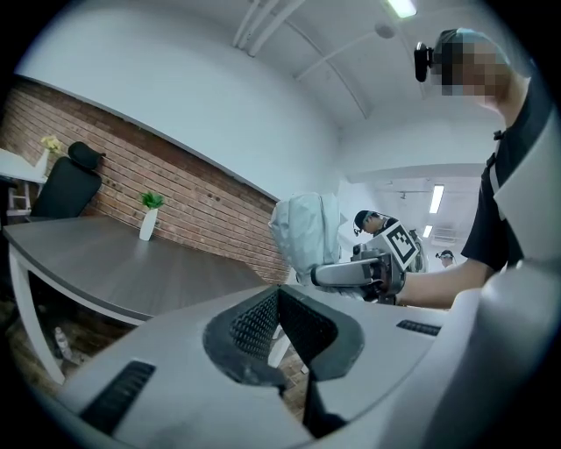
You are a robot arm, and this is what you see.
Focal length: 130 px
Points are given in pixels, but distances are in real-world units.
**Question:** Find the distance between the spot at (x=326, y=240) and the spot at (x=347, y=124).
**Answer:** Close to 2.522 m.

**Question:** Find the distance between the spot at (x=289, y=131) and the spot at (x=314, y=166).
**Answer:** Close to 0.494 m.

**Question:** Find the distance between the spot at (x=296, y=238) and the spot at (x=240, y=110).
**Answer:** Close to 1.314 m.

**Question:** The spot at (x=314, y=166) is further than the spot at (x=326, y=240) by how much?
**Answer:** Around 1.345 m, I think.

